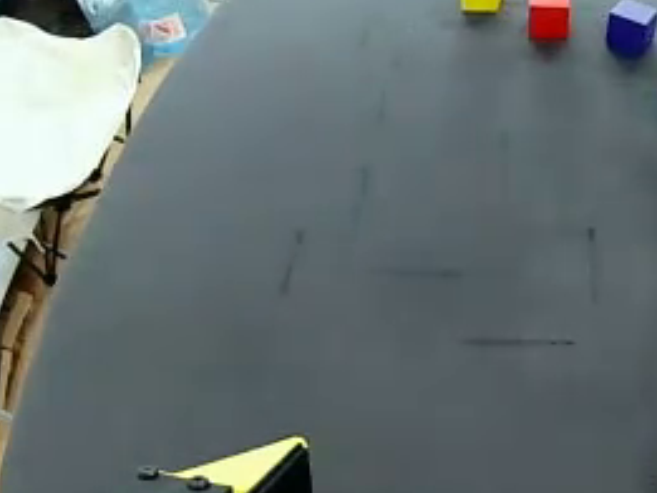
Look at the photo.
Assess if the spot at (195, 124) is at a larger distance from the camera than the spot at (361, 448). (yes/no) yes
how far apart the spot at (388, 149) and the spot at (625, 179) approx. 0.147 m
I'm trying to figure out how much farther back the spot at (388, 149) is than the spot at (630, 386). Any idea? approx. 0.122 m
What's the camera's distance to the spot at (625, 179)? approx. 0.271 m
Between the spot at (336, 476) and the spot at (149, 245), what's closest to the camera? the spot at (336, 476)
